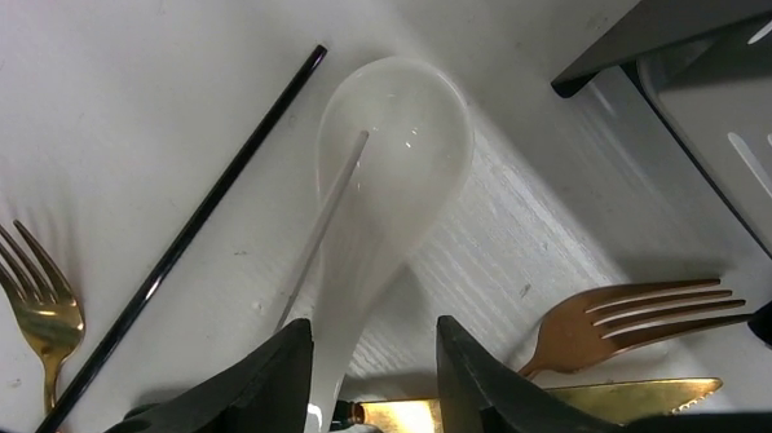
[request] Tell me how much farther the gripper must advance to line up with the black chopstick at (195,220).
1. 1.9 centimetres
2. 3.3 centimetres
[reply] 2
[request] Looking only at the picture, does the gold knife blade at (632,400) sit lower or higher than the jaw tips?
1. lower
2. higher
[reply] 1
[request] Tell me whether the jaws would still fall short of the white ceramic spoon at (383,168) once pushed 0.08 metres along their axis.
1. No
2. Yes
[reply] 1
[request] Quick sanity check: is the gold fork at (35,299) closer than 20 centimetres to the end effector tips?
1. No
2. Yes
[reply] 2
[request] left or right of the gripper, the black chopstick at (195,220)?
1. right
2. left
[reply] 2
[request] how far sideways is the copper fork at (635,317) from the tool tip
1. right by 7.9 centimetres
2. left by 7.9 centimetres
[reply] 1
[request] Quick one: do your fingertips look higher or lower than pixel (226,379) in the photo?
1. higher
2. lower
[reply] 1
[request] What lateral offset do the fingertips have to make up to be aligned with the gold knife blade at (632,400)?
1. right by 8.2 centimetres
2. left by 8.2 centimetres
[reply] 1
